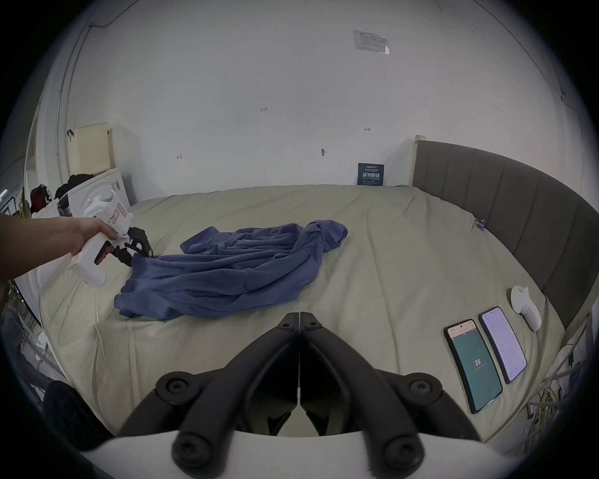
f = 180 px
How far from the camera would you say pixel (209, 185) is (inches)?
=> 42.8
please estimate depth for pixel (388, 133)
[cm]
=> 87.8
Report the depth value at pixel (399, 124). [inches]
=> 33.0
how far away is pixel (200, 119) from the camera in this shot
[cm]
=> 85.7
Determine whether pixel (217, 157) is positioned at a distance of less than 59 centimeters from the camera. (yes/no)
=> No.
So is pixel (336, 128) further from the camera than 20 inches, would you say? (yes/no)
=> Yes.
